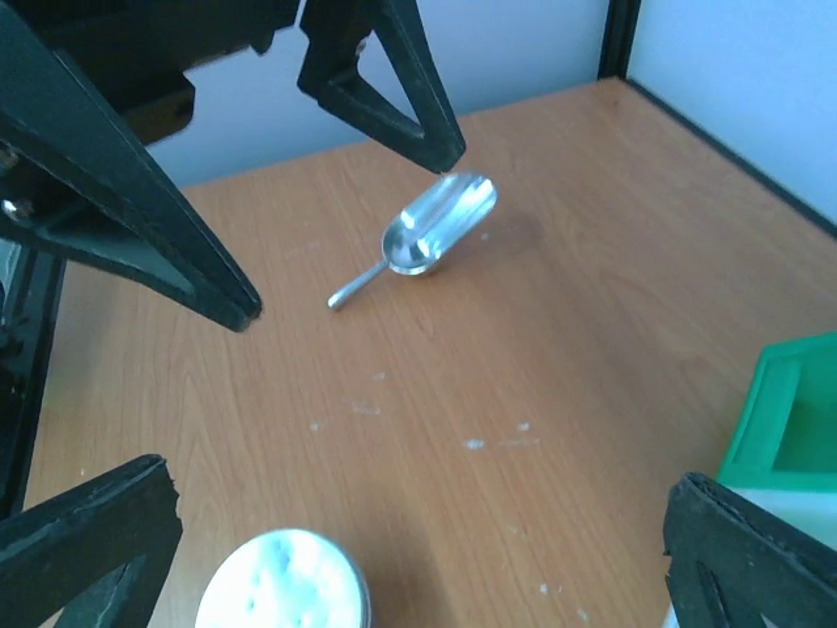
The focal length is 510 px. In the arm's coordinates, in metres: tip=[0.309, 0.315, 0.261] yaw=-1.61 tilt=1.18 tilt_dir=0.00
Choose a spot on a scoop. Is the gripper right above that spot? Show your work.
Scoop: at (432, 236)
Spot straight below the gripper: below the image
Gap right in the image: about -0.013 m
Gap up in the image: about 0.317 m
Image right, in the arm's axes = (cos(yaw), sin(yaw)) = (cos(-1.61), sin(-1.61)) = (-0.039, -0.999)
Image up, in the arm's axes = (-sin(yaw), cos(yaw)) = (0.999, -0.039)
Move = gap right * image right + gap up * image up = -0.013 * (-0.039, -0.999) + 0.317 * (0.999, -0.039) = (0.317, 0.001) m
New position = tip + move = (0.309, 0.315) + (0.317, 0.001) = (0.626, 0.316) m
Length of the move = sqrt(0.317^2 + 0.001^2) = 0.317 m
Lined up (within 0.02 m)? 0.317 >= 0.02, so no
